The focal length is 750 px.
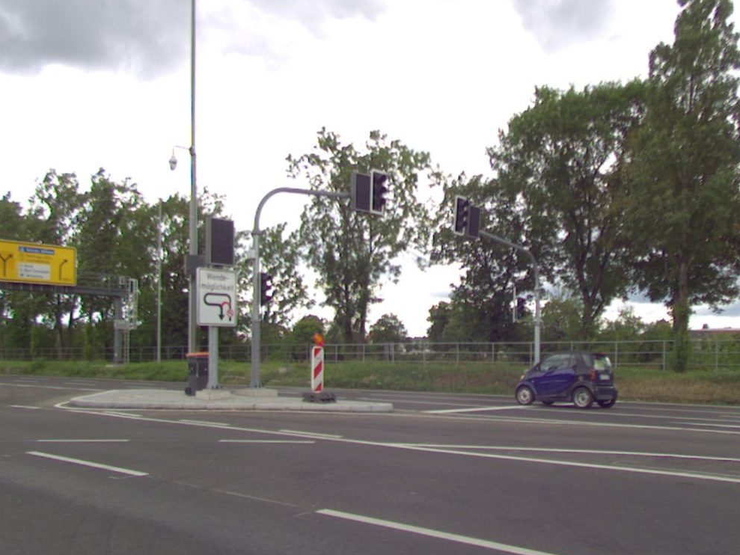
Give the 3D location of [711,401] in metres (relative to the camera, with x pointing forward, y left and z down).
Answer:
(23.57, -11.15, 3.91)

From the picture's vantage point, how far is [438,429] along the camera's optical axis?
12660 mm

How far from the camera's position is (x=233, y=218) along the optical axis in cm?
5863

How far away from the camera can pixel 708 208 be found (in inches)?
1112

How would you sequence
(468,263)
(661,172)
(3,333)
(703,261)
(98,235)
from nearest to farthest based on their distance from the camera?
(661,172)
(703,261)
(468,263)
(98,235)
(3,333)

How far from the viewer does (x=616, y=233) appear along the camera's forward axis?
1291 inches

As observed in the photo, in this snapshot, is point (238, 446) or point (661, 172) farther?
point (661, 172)

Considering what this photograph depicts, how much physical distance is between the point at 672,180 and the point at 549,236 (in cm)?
1743

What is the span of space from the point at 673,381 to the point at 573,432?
15328mm

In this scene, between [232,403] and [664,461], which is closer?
[664,461]

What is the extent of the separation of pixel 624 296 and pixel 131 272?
125 ft

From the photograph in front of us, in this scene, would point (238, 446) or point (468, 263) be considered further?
point (468, 263)

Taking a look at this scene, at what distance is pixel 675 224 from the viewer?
2484 centimetres

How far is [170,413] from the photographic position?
16717 mm

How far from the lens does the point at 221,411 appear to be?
16.9 metres

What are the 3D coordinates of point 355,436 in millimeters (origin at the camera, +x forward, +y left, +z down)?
(11719, 219, 2454)

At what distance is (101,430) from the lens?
1341cm

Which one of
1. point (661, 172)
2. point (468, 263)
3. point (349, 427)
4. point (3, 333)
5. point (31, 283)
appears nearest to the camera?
point (349, 427)

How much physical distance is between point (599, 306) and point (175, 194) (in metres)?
35.5

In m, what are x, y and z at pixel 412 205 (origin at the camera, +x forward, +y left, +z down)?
(44.89, -2.61, -4.14)

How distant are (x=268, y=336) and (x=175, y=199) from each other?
16164 millimetres

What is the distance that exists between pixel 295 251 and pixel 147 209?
18362mm

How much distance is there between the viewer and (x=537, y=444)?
10.3 metres
